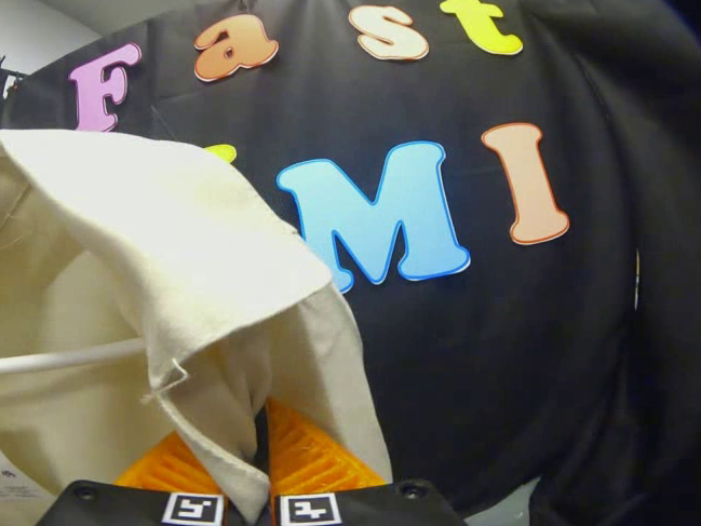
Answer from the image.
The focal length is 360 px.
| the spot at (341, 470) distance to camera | 9.0 centimeters. |
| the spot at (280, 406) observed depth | 13.0 centimeters. |
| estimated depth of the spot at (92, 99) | 65.6 centimeters. |
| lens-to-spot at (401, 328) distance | 71.8 centimeters. |
